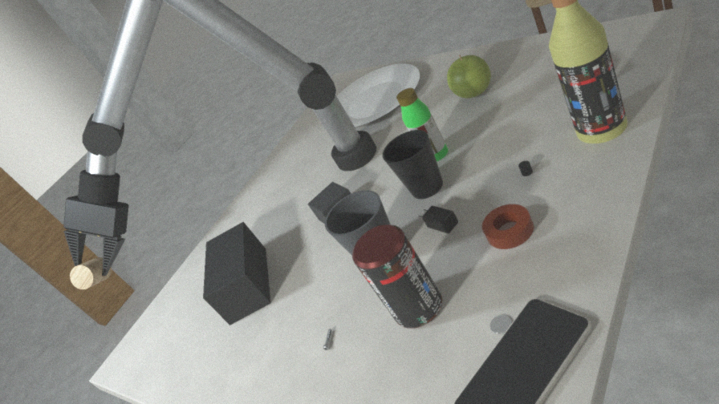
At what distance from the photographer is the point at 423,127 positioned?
883 mm

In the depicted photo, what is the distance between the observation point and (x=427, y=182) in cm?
84.3

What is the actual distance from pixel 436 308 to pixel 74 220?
2.206ft

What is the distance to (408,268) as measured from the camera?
2.089 feet

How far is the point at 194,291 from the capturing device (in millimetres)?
978

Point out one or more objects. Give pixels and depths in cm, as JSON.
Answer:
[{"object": "bottle", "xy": [421, 120], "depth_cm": 87.6}, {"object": "plug", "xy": [440, 219], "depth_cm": 77.7}, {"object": "cylinder", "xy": [88, 273], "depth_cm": 99.5}]

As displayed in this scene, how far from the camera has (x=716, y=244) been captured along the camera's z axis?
151.9 cm

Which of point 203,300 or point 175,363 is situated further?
point 203,300

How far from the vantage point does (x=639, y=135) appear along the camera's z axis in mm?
751

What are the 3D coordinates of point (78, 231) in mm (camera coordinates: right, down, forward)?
(-493, 51, 997)

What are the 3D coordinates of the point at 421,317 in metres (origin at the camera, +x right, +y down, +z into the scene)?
(0.074, 0.137, 0.674)

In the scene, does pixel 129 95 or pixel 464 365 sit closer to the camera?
pixel 464 365

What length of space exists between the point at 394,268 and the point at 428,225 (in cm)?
19.2

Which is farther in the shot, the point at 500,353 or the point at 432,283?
the point at 432,283

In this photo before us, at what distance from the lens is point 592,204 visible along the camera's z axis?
702 mm

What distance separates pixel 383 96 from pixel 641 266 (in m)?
0.927

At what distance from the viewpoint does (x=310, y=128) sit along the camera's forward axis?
1230 millimetres

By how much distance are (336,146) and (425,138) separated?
0.222m
